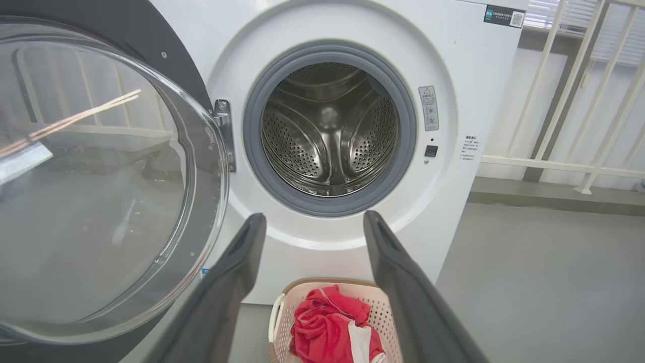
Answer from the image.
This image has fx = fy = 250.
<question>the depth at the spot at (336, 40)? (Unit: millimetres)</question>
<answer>397</answer>
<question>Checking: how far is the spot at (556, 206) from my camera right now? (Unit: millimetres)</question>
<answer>1360</answer>
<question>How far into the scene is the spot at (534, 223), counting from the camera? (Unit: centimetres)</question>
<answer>122.8</answer>
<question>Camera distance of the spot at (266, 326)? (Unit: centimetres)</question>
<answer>59.3</answer>
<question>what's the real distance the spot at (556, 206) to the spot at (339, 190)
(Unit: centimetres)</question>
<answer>154.0</answer>
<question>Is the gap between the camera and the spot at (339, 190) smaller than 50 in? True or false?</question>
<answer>true</answer>
